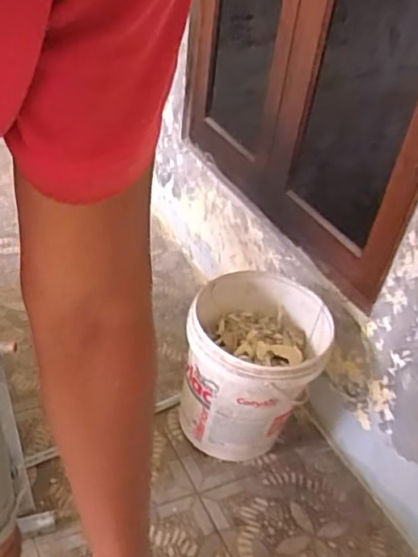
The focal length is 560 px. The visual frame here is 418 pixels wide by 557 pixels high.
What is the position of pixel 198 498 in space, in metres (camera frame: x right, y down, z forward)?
(-0.025, 0.526, 1.260)

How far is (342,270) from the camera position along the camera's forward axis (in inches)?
53.26

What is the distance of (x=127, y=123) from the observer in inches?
11.63

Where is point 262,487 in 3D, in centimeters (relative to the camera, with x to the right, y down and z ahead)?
(12.6, 51.1, 130.4)

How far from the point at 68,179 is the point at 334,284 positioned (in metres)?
1.143

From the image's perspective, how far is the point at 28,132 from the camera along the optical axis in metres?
0.283

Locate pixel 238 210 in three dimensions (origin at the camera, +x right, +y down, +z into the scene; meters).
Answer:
(0.067, -0.164, 1.692)

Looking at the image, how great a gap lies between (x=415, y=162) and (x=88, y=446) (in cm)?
92.2

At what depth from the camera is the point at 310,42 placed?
4.460 ft

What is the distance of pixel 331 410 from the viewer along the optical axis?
141.6 centimetres

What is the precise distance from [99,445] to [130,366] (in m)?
0.067

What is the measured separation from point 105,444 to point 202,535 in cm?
91.2

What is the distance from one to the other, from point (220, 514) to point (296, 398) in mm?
322

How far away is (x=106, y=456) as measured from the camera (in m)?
0.396

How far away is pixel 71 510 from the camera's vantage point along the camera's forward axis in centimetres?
117.6

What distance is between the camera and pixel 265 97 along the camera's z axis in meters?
1.554

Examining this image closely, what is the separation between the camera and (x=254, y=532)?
1.199 metres
